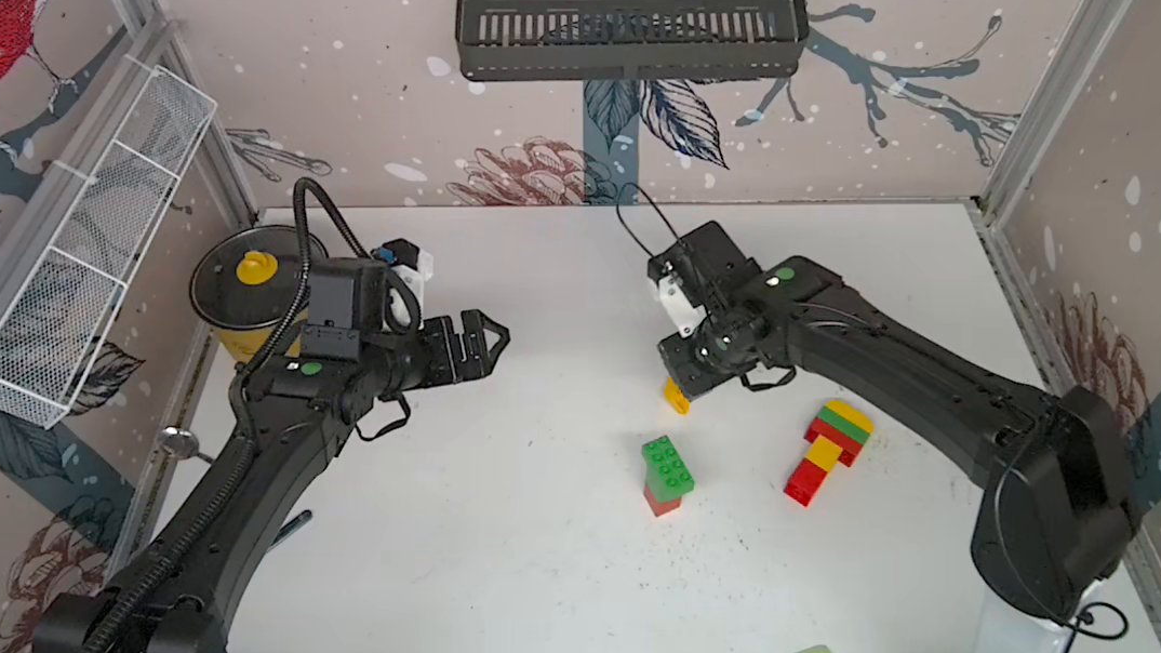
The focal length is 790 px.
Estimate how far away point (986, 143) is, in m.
1.200
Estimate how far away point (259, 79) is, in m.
1.104
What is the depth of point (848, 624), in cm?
84.0
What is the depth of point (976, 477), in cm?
51.1
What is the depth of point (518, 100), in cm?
114.2
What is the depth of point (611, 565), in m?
0.881
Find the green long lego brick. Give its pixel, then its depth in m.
(856, 432), 0.955 m
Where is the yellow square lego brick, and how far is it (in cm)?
(823, 451), 94.8 cm
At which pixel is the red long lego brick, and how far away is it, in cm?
(849, 448), 93.9 cm
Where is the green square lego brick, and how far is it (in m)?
(665, 488), 0.847 m
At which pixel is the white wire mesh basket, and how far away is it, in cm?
(96, 226), 91.9 cm
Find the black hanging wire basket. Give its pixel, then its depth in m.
(591, 20), 1.080 m
